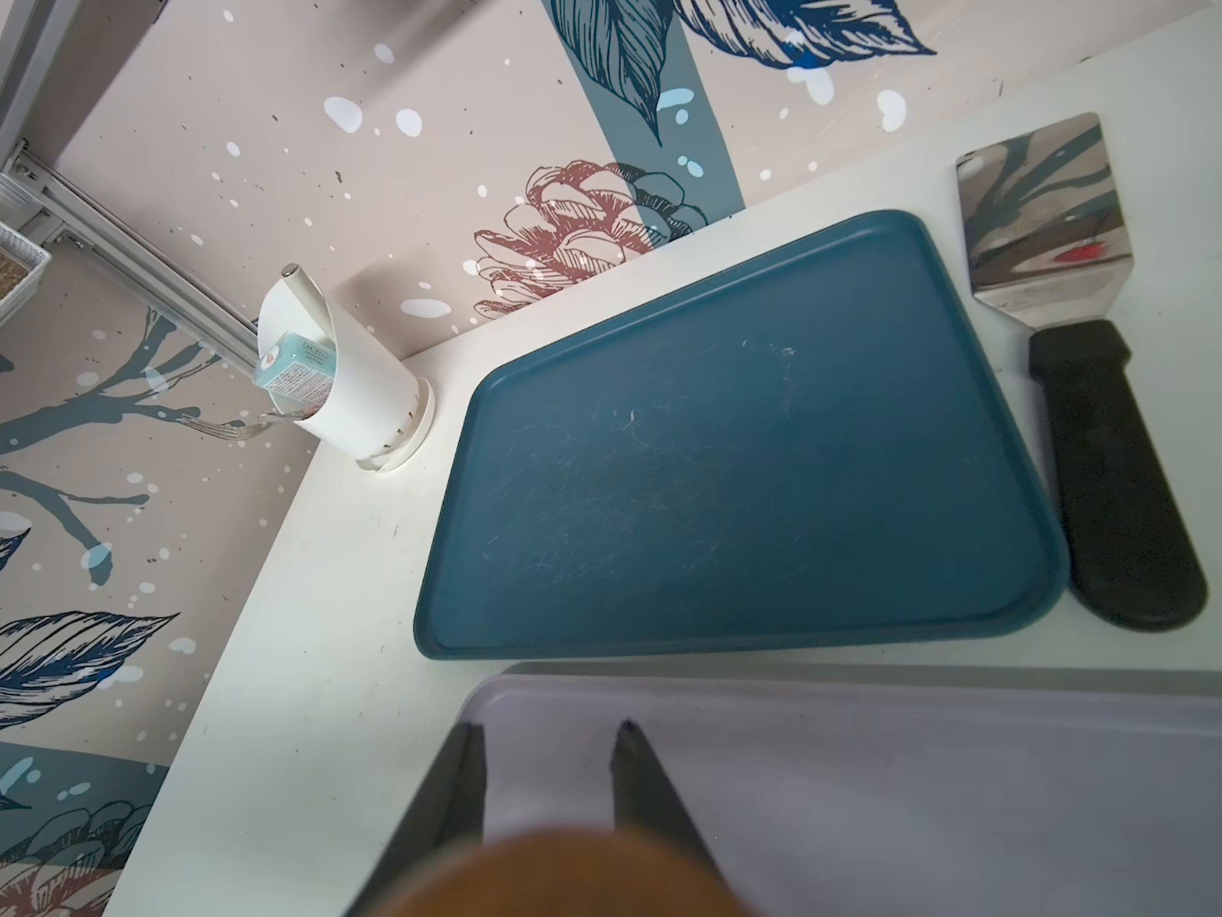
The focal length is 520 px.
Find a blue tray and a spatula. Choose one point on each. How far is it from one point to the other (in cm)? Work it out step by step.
Blue tray: at (745, 472), depth ≈ 31.2 cm
Spatula: at (1051, 262), depth ≈ 27.5 cm
Gap across the image ≈ 18.3 cm
Depth gap = 31.2 − 27.5 = 3.7 cm
Straight-line distance = √(gap across the image² + depth gap²) = √(18.3² + 3.7²) = 18.7 cm
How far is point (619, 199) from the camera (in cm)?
48.0
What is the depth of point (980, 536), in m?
0.23
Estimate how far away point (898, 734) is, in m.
0.21
